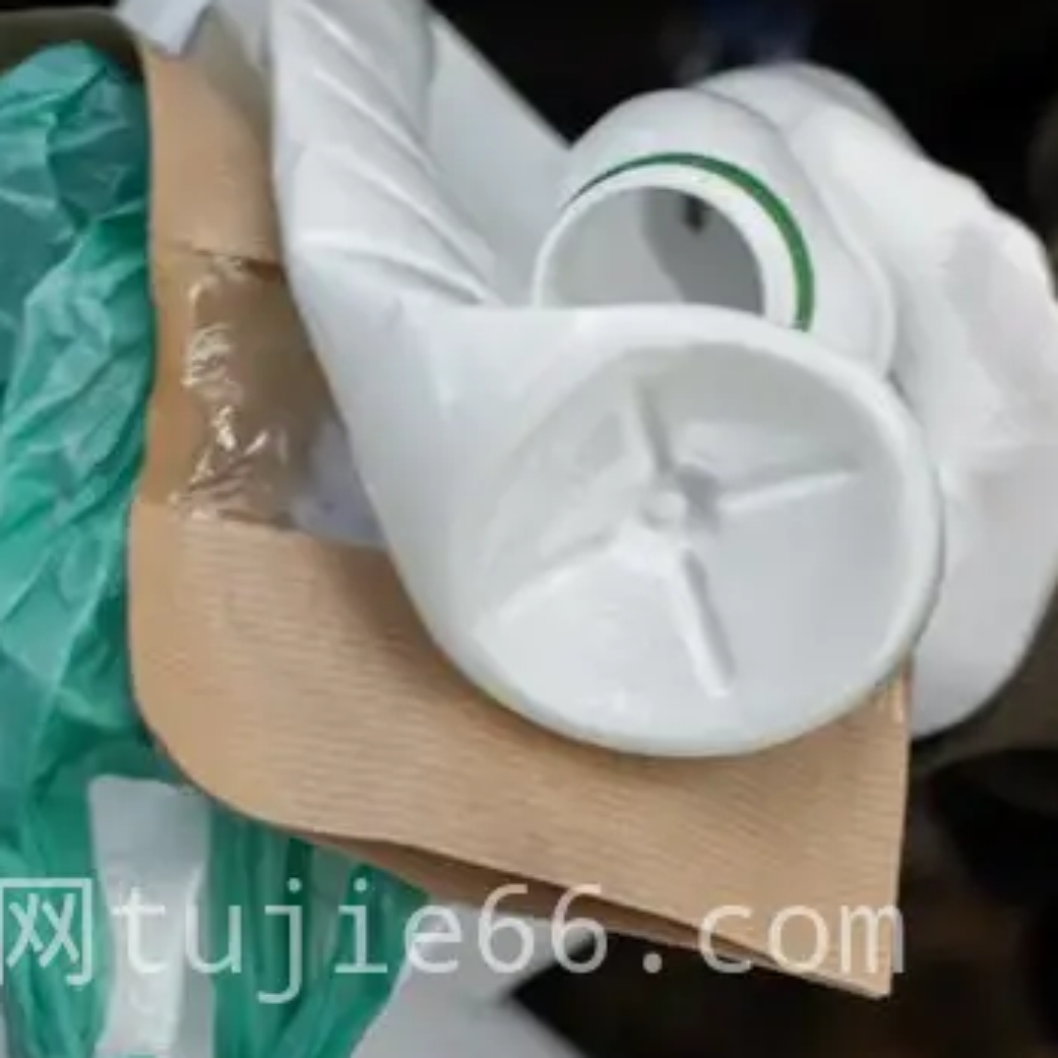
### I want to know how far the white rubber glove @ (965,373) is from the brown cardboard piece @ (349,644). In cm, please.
That's roughly 15.0 centimeters.

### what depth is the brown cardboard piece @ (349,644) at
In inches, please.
About 35.9 inches.

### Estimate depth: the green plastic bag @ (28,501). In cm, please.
Around 93.8 centimeters.

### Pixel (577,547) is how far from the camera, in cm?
About 90.7 centimeters from the camera.

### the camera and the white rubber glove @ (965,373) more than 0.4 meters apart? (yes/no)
yes

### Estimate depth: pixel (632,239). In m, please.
0.955 meters, roughly.

